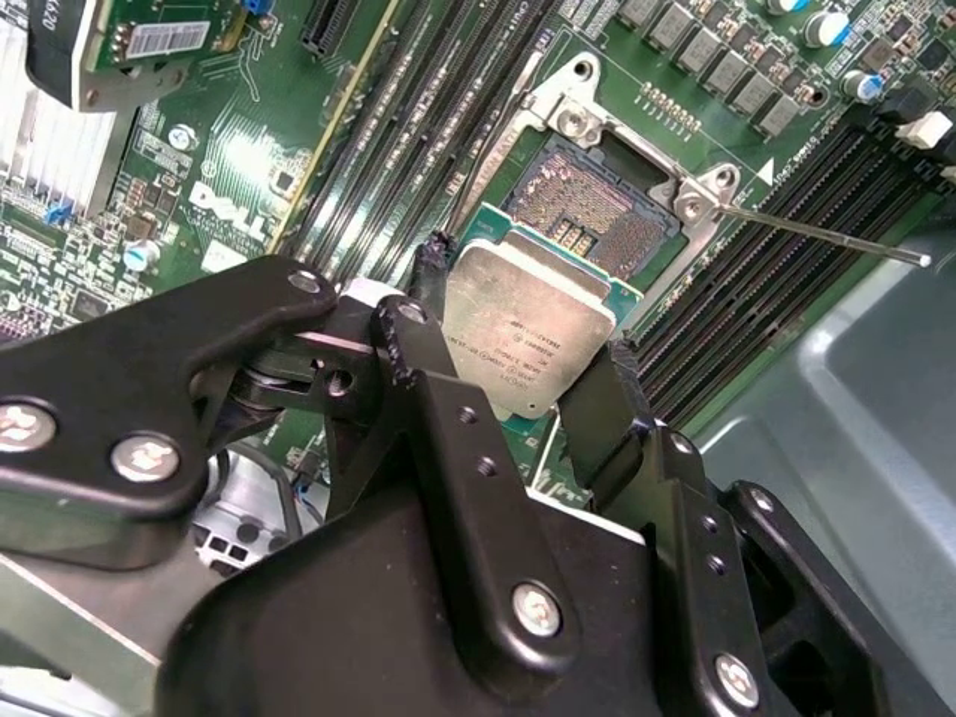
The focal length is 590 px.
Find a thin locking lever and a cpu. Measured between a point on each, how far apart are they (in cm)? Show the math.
Thin locking lever: pixel (822, 233), depth ~ 14.3 cm
Cpu: pixel (523, 306), depth ~ 14.1 cm
Gap across the image ~ 7.5 cm
Depth gap = 14.3 - 14.1 = 0.2 cm
Straight-line distance = sqrt(gap across the image**2 + depth gap**2) = sqrt(7.5**2 + 0.2**2) = 7.5 cm
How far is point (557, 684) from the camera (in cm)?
6.2
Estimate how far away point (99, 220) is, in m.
0.197
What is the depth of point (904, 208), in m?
0.183
